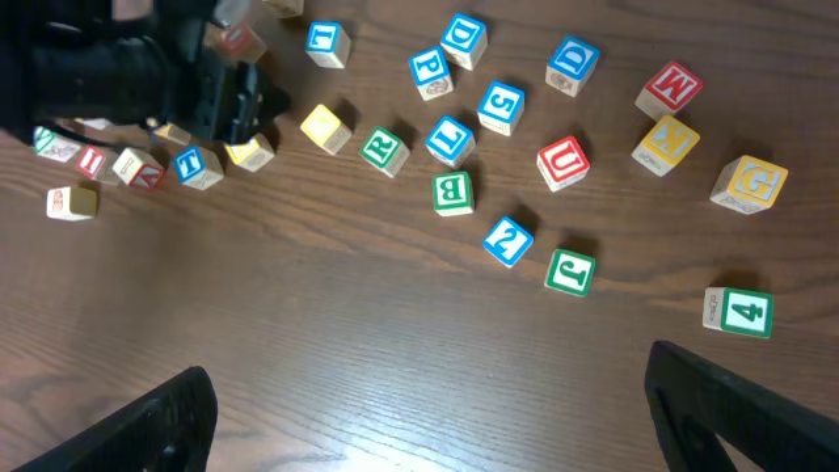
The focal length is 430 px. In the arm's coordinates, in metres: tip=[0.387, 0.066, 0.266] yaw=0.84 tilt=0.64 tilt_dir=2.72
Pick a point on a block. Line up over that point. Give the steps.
Block: pixel (750, 182)
Where the gripper would land: (489, 333)
Error right in the image ≈ 0.188 m
Error up in the image ≈ 0.108 m
Image right, in the arm's axes = (cos(yaw), sin(yaw)) = (cos(0.84), sin(0.84)) = (0.667, 0.745)
Image up, in the arm's axes = (-sin(yaw), cos(yaw)) = (-0.745, 0.667)
Move = error right × image right + error up × image up = 0.188 × (0.667, 0.745) + 0.108 × (-0.745, 0.667) = (0.045, 0.212) m
New position = tip + move = (0.387, 0.066) + (0.045, 0.212) = (0.432, 0.278) m
Distance to move = √(0.045² + 0.212²) = 0.217 m
Lined up already (within 0.02 m)? 0.217 ≥ 0.02, so no
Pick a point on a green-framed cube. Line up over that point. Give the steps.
Green-framed cube: pixel (569, 275)
Where the gripper would land: (489, 333)
Error right in the image ≈ 0.063 m
Error up in the image ≈ 0.044 m
Image right, in the arm's axes = (cos(yaw), sin(yaw)) = (cos(0.84), sin(0.84)) = (0.667, 0.745)
Image up, in the arm's axes = (-sin(yaw), cos(yaw)) = (-0.745, 0.667)
Move = error right × image right + error up × image up = 0.063 × (0.667, 0.745) + 0.044 × (-0.745, 0.667) = (0.009, 0.076) m
New position = tip + move = (0.387, 0.066) + (0.009, 0.076) = (0.396, 0.142) m
Distance to move = √(0.009² + 0.076²) = 0.077 m
Lined up already (within 0.02 m)? 0.077 ≥ 0.02, so no
